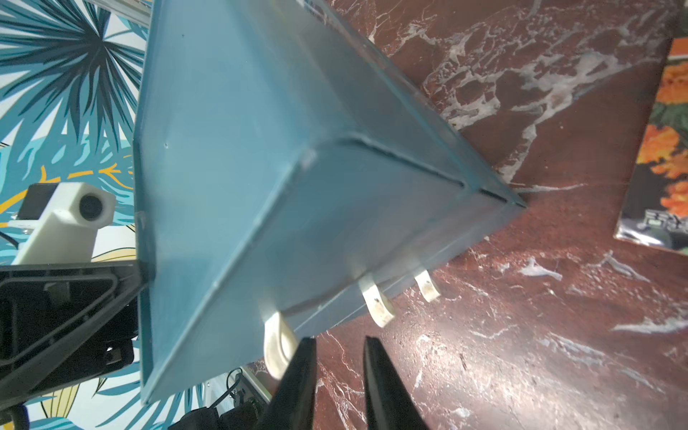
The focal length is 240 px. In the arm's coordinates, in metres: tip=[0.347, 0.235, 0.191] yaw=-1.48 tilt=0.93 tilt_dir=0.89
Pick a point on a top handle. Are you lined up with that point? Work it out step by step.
Top handle: at (277, 346)
Going straight down, the gripper lands at: (475, 291)
Offset right in the picture ≈ -0.024 m
Offset up in the picture ≈ -0.002 m
Picture right, in the arm's axes = (cos(yaw), sin(yaw)) = (cos(-1.48), sin(-1.48)) = (0.091, -0.996)
Picture up, in the arm's axes = (-sin(yaw), cos(yaw)) = (0.996, 0.091)
Move = offset right × picture right + offset up × picture up = -0.024 × (0.091, -0.996) + (-0.002) × (0.996, 0.091) = (-0.004, 0.024) m
New position = tip + move = (0.347, 0.235) + (-0.004, 0.024) = (0.343, 0.259) m
Length of the move = √((-0.004)² + 0.024²) = 0.024 m
Lined up (within 0.02 m)? 0.024 ≥ 0.02, so no
